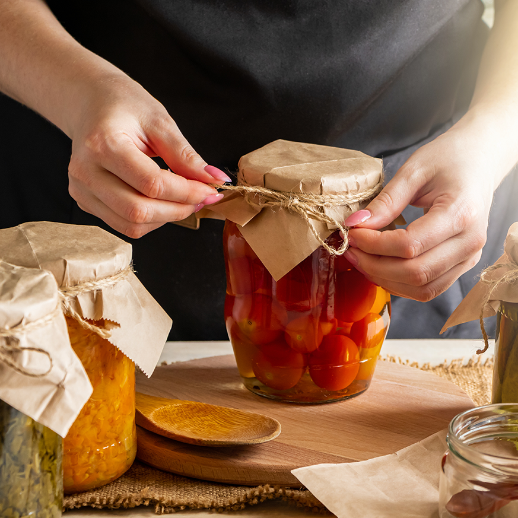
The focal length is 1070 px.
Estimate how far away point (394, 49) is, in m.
0.73
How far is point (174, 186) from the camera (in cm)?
52.8
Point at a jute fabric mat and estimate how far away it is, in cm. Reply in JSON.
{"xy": [240, 496], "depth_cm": 51.8}
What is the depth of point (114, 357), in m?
0.51
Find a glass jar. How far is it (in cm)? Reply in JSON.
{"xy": [302, 323], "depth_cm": 57.4}
